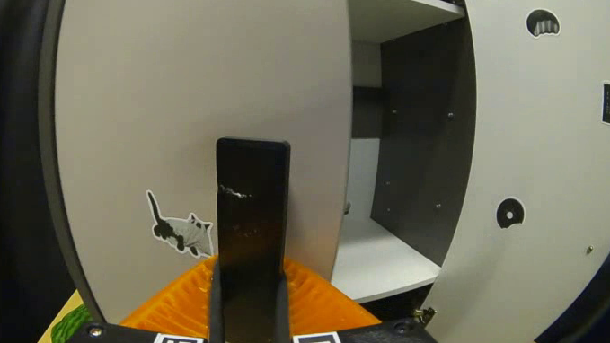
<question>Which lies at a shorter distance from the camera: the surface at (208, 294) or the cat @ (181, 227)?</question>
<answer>It looks like the surface at (208, 294) is nearer.</answer>
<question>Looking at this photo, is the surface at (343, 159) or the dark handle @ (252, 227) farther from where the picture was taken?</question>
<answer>The surface at (343, 159) is deeper.</answer>
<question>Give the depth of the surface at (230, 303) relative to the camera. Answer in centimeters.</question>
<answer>About 13.5 centimeters from the camera.</answer>
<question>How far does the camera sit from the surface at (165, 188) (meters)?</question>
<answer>Close to 0.150 meters.</answer>
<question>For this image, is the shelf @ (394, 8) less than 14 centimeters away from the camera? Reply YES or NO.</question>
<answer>NO</answer>
